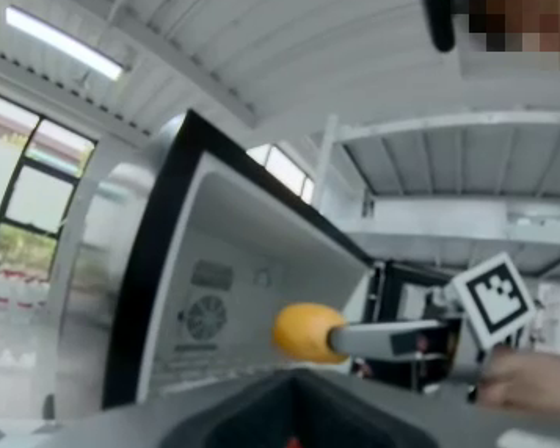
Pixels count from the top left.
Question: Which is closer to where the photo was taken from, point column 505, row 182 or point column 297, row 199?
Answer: point column 297, row 199

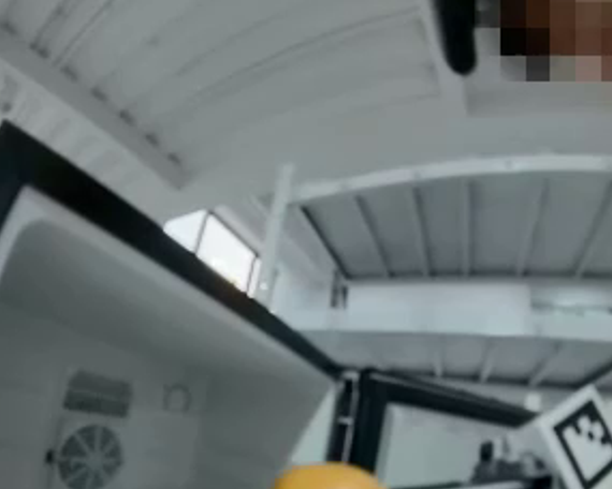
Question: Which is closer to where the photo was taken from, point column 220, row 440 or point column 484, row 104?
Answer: point column 220, row 440

